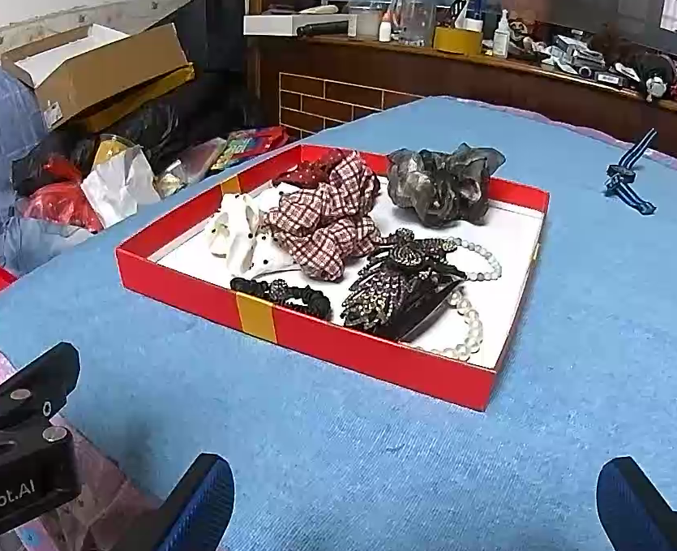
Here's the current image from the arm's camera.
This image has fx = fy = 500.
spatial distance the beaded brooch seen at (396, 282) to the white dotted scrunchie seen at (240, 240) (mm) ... 119
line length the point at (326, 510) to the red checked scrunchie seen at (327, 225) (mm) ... 192
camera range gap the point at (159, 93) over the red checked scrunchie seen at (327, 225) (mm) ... 811
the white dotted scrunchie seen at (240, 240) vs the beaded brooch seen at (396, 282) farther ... white dotted scrunchie
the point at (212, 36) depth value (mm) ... 1344
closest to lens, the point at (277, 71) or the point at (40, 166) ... point at (40, 166)
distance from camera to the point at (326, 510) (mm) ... 196
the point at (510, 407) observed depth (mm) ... 247
